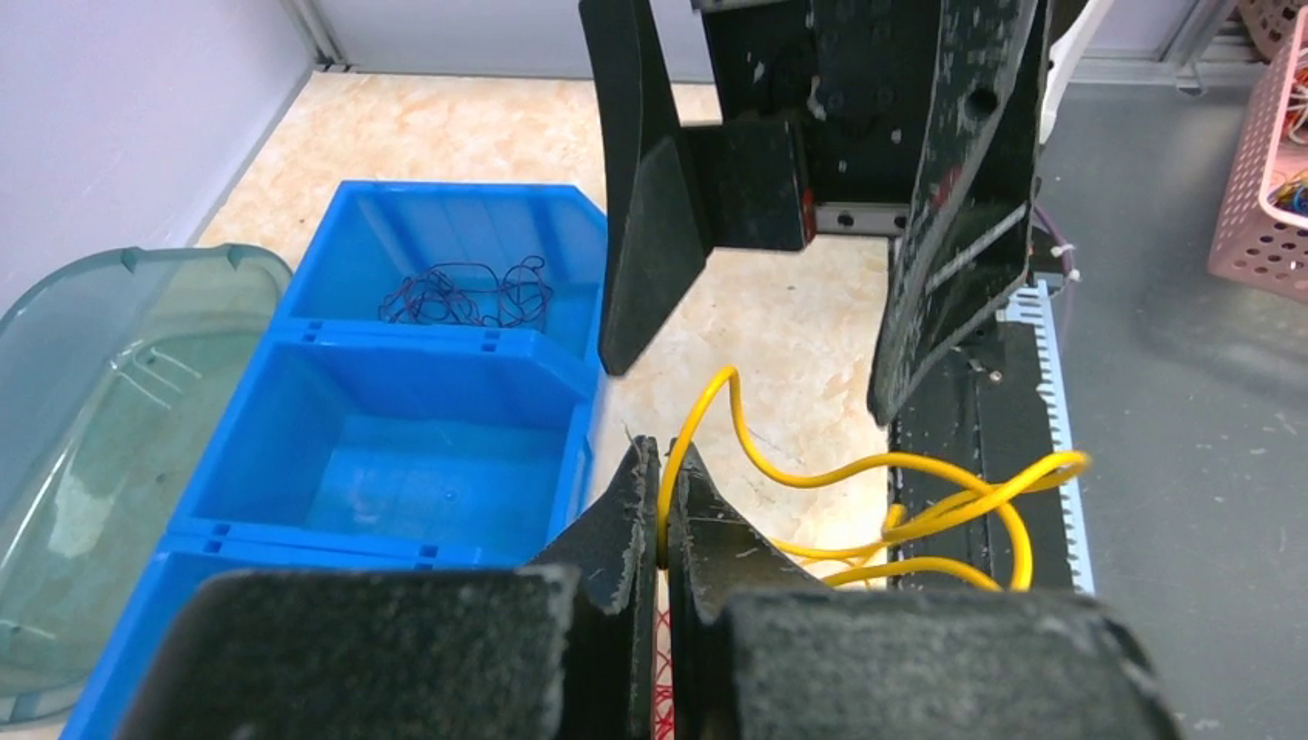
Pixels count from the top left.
The physical length of the blue bin @ column 401, row 443 comes to roughly 24.7 cm.
The blue bin @ column 401, row 443 sits 54.9 cm from the camera.
